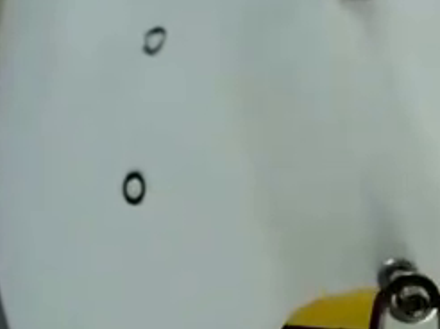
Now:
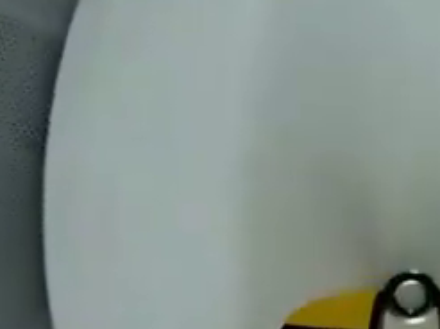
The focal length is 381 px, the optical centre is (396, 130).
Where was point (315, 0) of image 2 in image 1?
[86, 48]
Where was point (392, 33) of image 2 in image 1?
[118, 49]
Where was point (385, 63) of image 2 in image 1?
[115, 67]
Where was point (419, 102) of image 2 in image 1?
[129, 81]
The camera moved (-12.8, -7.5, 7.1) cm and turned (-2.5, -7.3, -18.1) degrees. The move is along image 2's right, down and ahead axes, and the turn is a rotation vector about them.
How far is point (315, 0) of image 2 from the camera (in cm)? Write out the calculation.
Match in image 1: (86, 48)
Lens distortion: too large to triangulate
Depth by eye ≈ 14.5 cm
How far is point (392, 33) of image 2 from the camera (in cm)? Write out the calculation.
Match in image 1: (118, 49)
Lens distortion: too large to triangulate
Depth by eye ≈ 14.1 cm
